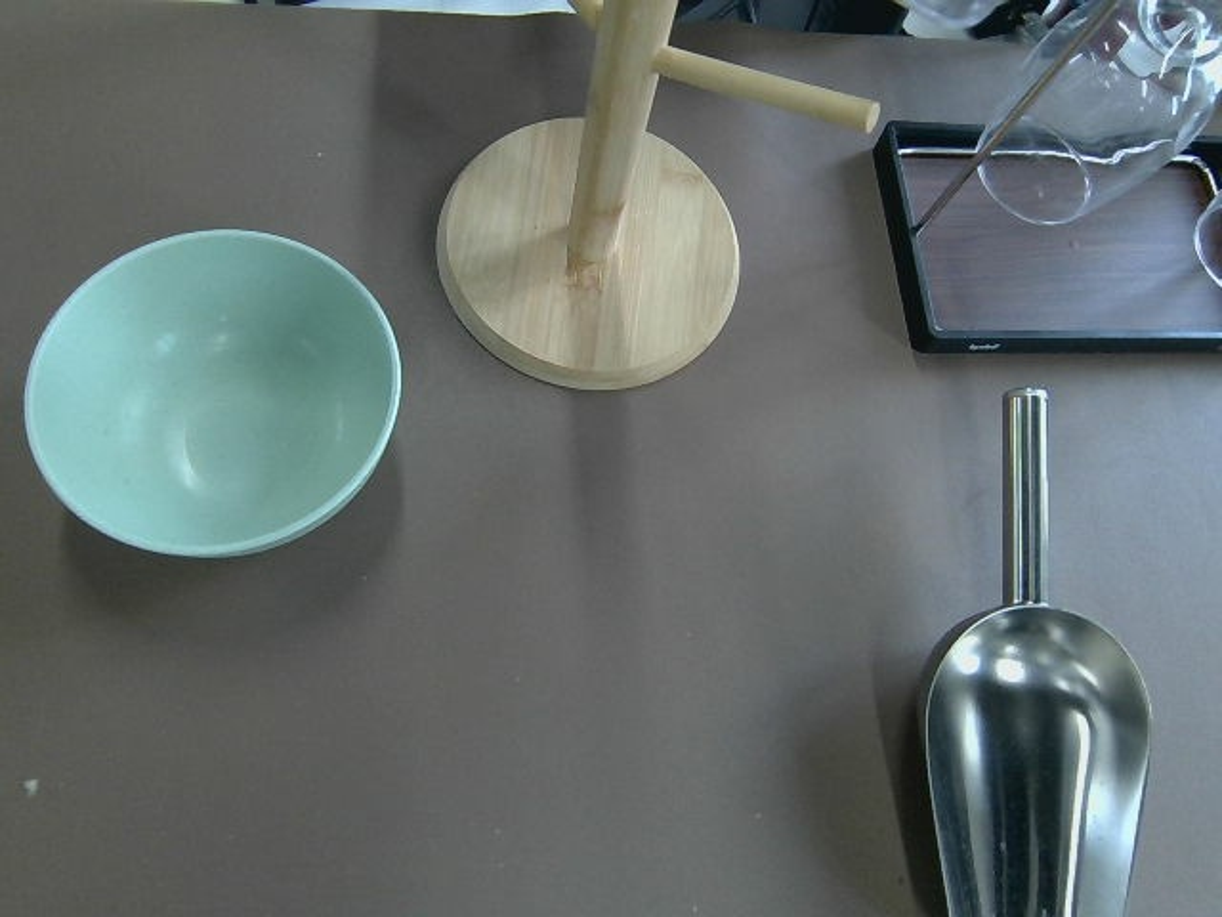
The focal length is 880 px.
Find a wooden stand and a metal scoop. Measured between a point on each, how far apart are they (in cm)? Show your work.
Wooden stand: at (587, 247), depth ≈ 41.3 cm
Metal scoop: at (1037, 705), depth ≈ 36.7 cm
Offset in the image plane ≈ 27.6 cm
Depth offset = 41.3 − 36.7 = 4.6 cm
Straight-line distance = √(offset in the image plane² + depth offset²) = √(27.6² + 4.6²) = 28.0 cm
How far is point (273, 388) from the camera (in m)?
0.381
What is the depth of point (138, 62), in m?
0.441
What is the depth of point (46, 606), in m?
0.350
